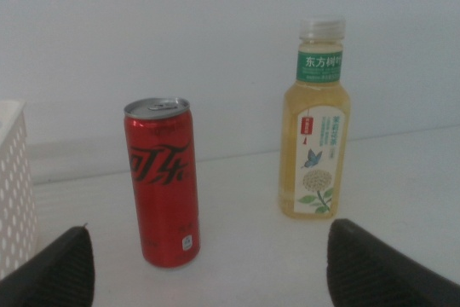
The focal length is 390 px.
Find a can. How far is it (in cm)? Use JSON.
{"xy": [162, 180], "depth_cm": 30.5}
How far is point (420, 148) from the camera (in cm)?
58.5
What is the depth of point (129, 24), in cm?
45.9
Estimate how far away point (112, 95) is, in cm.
49.0
